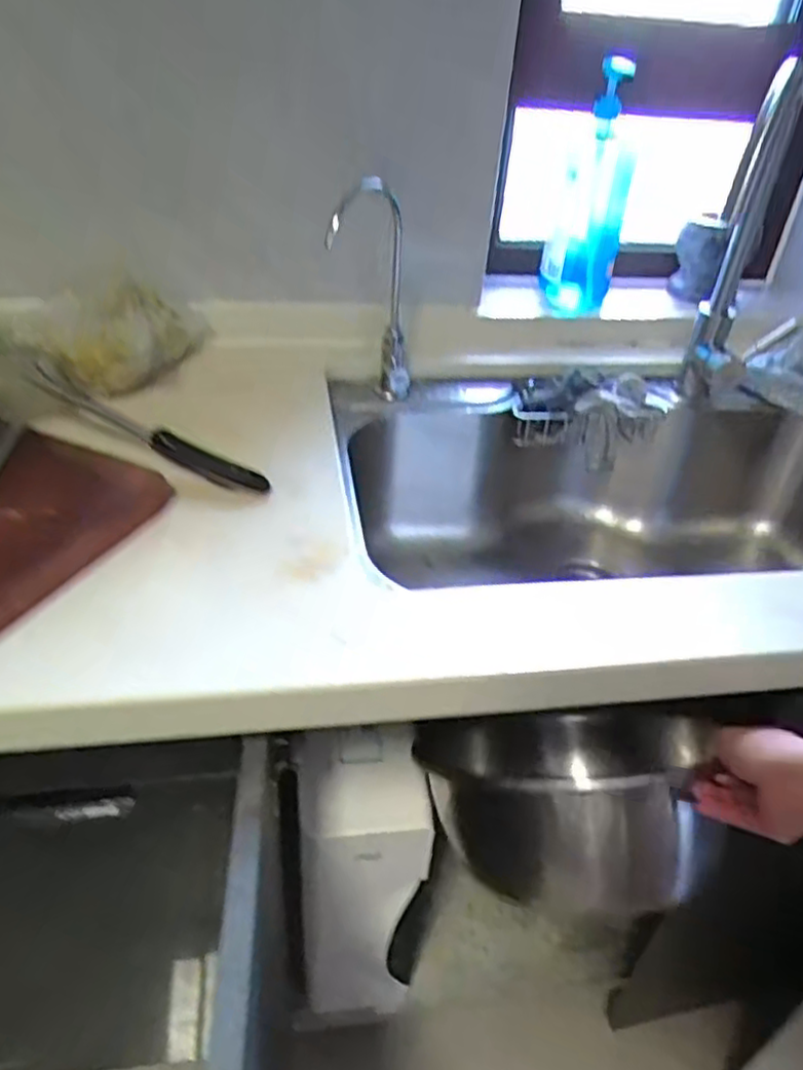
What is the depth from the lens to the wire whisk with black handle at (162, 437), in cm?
65.1
